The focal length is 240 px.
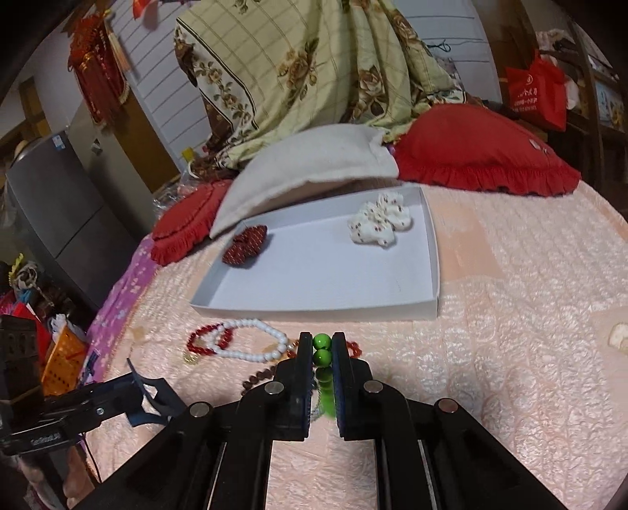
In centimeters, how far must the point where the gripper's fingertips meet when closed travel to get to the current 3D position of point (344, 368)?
3.9

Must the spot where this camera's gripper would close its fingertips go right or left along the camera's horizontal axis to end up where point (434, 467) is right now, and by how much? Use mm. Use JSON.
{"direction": "right", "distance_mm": 35}

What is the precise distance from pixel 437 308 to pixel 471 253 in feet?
0.330

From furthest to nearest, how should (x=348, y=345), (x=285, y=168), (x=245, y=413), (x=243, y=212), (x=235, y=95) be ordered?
(x=235, y=95)
(x=243, y=212)
(x=285, y=168)
(x=348, y=345)
(x=245, y=413)

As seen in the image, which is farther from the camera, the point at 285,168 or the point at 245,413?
the point at 285,168

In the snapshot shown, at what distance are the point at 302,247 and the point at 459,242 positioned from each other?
0.752 feet

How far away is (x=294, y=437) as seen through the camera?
0.225 ft

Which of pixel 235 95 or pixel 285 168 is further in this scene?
pixel 235 95

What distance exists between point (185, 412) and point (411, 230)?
31.7 centimetres

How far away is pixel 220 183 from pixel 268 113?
427 mm

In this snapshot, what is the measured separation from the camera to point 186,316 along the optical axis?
0.372 metres

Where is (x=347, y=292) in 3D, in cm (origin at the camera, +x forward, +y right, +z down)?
(27.6, 3.5, 1.7)

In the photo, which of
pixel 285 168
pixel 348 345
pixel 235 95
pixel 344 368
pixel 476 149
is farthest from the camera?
pixel 235 95

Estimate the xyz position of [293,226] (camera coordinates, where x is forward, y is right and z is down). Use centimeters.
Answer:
(43.1, -4.2, -9.4)

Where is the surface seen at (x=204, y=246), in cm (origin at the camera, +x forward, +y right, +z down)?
(53.9, -27.1, -7.6)

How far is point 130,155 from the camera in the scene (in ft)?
3.529

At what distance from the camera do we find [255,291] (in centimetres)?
34.3

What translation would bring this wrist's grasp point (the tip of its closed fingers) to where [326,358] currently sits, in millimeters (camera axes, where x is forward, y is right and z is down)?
(-16, 4, 3)

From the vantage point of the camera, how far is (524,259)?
203mm

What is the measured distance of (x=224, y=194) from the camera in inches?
22.89

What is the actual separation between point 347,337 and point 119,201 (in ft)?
6.492

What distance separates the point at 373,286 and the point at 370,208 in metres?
0.125

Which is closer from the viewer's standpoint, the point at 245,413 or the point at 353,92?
the point at 245,413

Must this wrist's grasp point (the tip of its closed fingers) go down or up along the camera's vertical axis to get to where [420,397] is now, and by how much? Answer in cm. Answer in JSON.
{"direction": "down", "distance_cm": 6.2}

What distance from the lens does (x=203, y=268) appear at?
460mm

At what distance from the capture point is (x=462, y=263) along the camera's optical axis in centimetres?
23.9

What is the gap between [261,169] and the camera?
1.511ft
